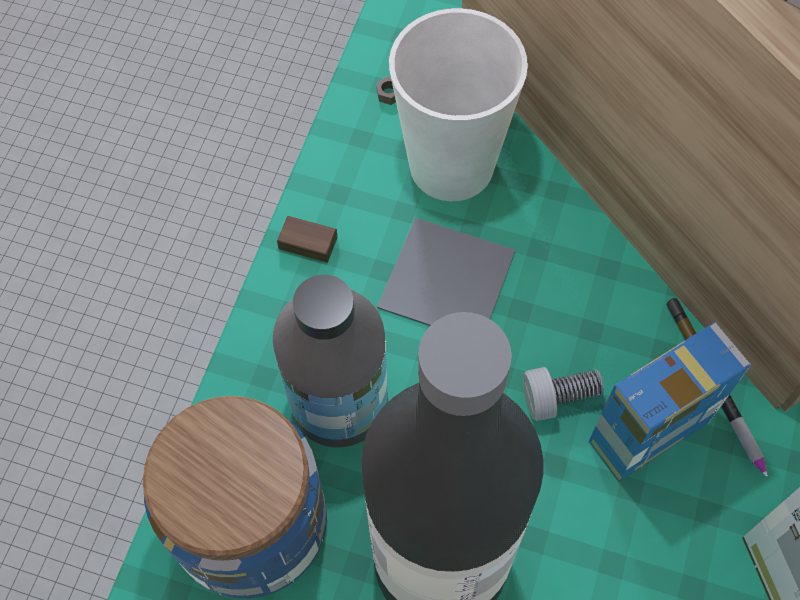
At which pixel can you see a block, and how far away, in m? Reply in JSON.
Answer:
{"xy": [307, 239], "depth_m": 0.704}

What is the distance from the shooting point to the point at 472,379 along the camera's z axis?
1.153 feet

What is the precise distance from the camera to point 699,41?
1.762 ft

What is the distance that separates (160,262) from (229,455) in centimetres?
125.4

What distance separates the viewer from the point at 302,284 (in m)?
0.548

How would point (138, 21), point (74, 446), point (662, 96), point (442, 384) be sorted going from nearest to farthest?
point (442, 384)
point (662, 96)
point (74, 446)
point (138, 21)

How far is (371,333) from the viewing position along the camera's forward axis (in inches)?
22.47

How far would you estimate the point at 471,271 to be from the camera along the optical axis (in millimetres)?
704

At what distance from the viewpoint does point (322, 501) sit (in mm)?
599

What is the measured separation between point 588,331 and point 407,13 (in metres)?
0.277

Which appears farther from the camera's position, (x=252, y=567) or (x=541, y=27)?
(x=541, y=27)

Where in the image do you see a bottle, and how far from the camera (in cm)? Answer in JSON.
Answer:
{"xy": [331, 361], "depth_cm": 56.0}

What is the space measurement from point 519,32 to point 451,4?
0.123 metres

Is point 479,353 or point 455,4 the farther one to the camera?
point 455,4

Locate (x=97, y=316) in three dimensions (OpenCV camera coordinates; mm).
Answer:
(-473, 26, 1722)

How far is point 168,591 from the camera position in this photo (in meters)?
0.620

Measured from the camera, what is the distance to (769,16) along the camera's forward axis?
1.655ft

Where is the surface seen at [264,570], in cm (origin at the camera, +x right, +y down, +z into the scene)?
(-6.9, 13.8, 56.3)

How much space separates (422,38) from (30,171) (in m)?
1.332
